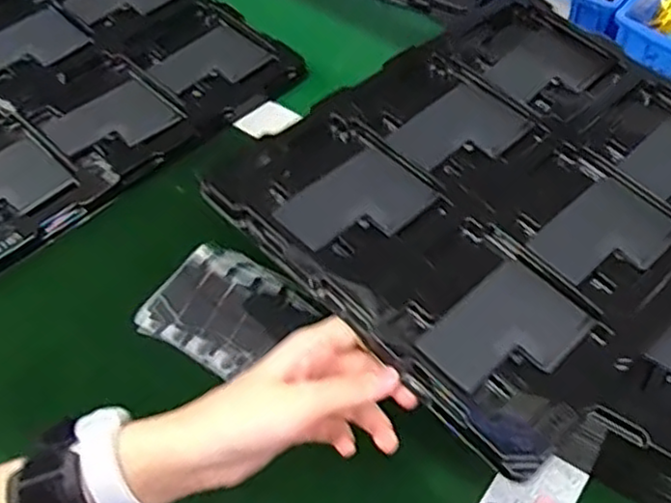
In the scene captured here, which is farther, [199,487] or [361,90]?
[361,90]

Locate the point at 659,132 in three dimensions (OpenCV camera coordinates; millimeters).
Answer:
(243, -89, 481)

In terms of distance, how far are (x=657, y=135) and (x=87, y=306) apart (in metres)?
0.436

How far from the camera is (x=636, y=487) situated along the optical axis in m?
0.414

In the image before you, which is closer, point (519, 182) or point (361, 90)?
point (519, 182)

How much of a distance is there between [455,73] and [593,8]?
0.192 metres

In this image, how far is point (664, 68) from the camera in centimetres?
58.9

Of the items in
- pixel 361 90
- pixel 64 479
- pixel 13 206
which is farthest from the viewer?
pixel 13 206

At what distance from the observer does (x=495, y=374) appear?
38.3cm

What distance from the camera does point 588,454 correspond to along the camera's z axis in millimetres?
438

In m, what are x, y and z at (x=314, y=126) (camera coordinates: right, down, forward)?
(-0.011, -0.088, 0.503)

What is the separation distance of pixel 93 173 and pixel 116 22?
0.188 meters

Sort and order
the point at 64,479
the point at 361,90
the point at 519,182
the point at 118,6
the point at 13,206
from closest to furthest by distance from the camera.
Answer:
the point at 64,479, the point at 519,182, the point at 361,90, the point at 13,206, the point at 118,6

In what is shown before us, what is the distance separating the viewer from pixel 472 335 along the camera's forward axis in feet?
1.306

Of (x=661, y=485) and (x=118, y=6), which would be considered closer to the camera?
(x=661, y=485)

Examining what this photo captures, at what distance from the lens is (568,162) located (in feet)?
1.533

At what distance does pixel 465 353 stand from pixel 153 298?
0.252 metres

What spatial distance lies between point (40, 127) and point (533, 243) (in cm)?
43.6

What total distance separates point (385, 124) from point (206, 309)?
0.188 meters

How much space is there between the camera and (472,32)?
559 mm

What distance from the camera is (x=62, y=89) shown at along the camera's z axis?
65.9 cm

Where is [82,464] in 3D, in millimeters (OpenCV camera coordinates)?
(-124, 109, 379)

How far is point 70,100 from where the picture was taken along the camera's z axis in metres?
0.654
